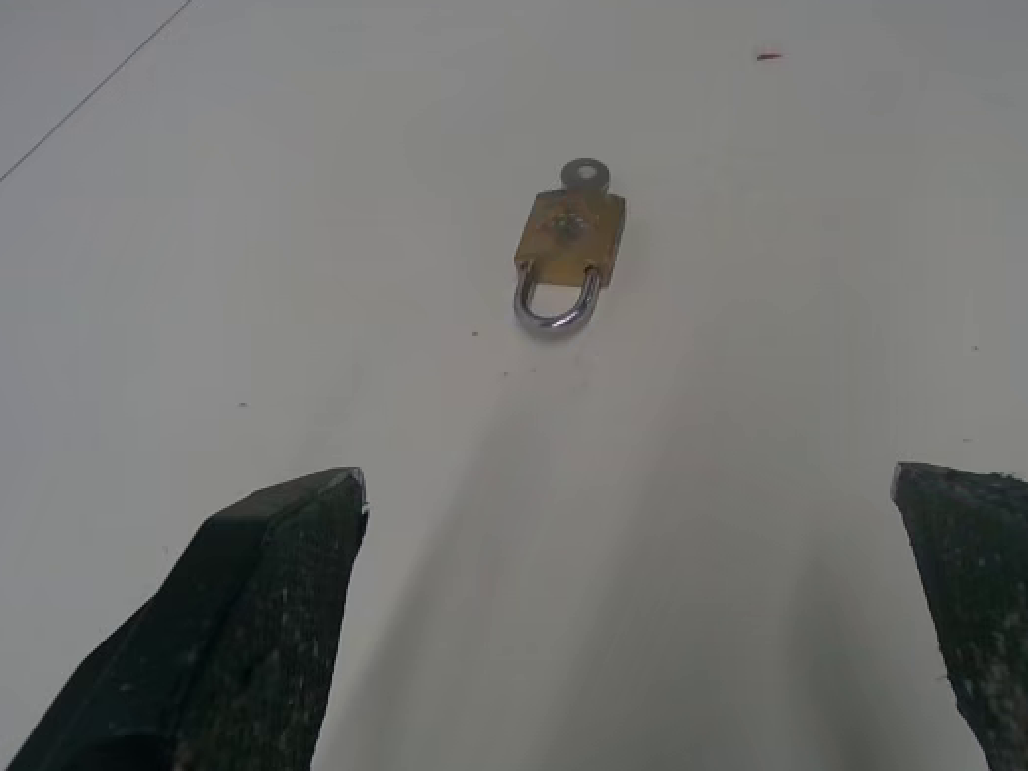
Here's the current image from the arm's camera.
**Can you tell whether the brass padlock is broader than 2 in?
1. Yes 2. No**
2

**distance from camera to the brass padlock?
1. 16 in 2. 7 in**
2

